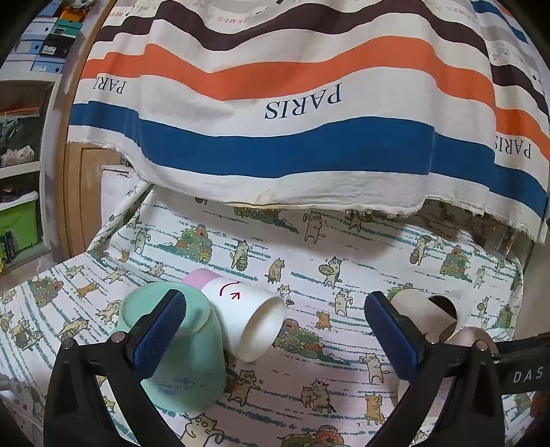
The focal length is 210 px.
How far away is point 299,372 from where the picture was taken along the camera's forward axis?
0.19m

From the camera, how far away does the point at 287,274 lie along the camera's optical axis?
348 mm

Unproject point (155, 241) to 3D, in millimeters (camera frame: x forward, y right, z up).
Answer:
(370, -234, -34)

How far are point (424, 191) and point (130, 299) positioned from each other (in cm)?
33.3

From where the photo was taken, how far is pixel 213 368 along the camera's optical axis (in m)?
0.12

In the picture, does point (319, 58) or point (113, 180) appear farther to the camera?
point (113, 180)

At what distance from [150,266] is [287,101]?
37.9 cm

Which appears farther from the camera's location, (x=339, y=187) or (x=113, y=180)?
(x=113, y=180)

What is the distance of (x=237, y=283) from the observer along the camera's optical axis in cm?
20.9

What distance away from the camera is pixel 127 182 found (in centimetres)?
39.7

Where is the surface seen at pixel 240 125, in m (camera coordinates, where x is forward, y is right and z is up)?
(0.298, -0.052, 0.150)

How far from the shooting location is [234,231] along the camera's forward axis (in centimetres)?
36.1

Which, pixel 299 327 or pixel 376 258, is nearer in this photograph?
pixel 299 327

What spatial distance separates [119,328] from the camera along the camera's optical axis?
4.01 inches

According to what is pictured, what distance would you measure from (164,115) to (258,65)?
0.558 ft

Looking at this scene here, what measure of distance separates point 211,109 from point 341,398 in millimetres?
424

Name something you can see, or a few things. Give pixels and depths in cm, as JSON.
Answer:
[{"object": "mint green cup", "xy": [181, 348], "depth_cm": 10.5}]

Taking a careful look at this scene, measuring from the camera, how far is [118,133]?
0.38m
